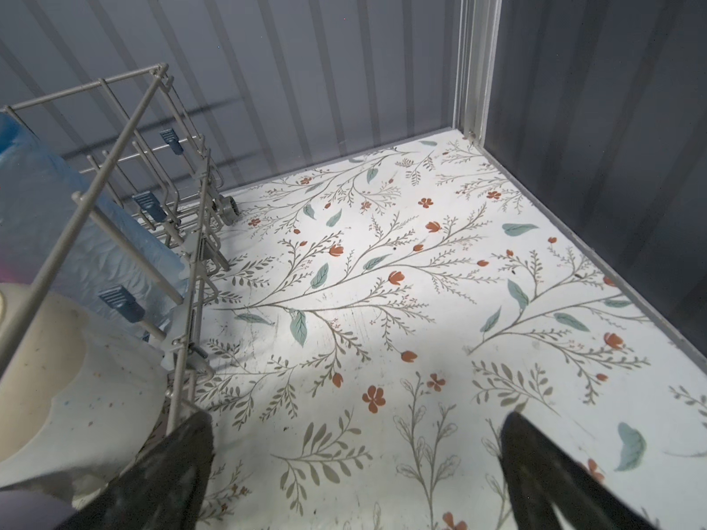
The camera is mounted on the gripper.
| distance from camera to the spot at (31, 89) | 35 cm. |
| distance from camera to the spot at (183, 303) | 19 cm. |
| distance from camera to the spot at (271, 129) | 43 cm. |
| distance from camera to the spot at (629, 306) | 22 cm. |
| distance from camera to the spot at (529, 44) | 32 cm. |
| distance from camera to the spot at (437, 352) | 23 cm. |
